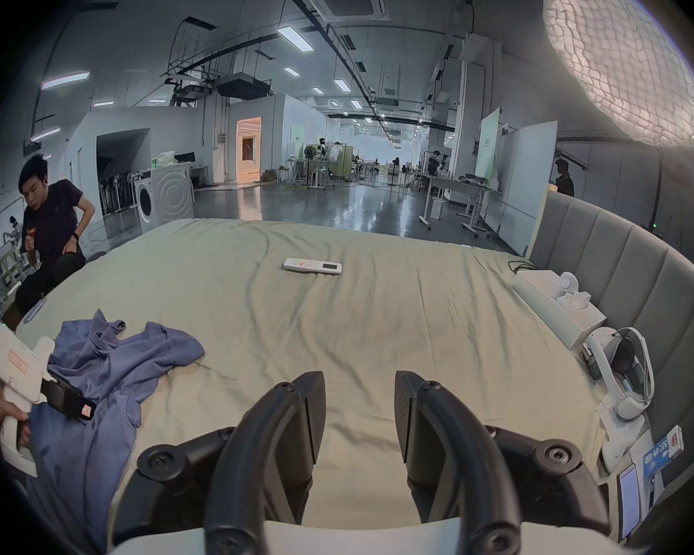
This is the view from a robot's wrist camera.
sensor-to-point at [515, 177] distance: 2.40 m.
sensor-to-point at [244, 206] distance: 3.70 m.
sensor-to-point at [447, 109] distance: 5.03 m.
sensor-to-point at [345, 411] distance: 0.26 m.
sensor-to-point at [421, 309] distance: 0.47 m.
